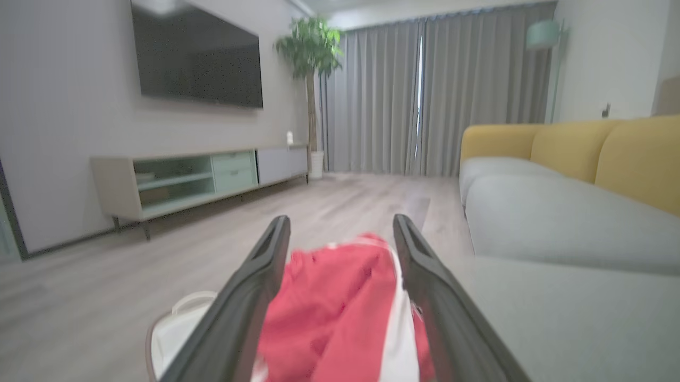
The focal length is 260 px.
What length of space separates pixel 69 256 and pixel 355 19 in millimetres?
3920

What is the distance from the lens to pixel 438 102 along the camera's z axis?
11.241 feet

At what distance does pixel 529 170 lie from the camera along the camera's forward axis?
1608mm

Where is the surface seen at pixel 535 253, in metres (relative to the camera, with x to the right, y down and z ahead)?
(0.459, 0.121, 0.600)

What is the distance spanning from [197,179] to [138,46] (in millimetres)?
904

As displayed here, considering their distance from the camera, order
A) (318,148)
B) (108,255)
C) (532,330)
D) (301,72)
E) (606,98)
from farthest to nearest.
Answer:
1. (318,148)
2. (301,72)
3. (606,98)
4. (108,255)
5. (532,330)

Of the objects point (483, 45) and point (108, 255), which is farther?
point (483, 45)

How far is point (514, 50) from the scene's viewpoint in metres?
2.98

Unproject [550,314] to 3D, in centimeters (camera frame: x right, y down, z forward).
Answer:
(25.4, 13.6, 30.3)

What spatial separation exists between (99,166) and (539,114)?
13.811 ft

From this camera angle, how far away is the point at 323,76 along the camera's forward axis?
3.91 meters

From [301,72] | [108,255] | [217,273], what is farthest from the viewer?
[301,72]

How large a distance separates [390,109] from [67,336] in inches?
147.14

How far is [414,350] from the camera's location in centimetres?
23.2

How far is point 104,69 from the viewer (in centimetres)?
150.7

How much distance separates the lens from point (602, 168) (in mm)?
1286

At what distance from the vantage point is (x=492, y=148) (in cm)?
254.4

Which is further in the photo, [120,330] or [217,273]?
[217,273]

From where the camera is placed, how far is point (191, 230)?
1.72m

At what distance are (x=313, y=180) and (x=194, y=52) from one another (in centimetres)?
186.3

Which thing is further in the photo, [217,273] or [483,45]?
[483,45]

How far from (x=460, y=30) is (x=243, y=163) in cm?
307.7

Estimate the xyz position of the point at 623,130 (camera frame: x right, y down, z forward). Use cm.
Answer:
(135.1, -34.3, 116.7)
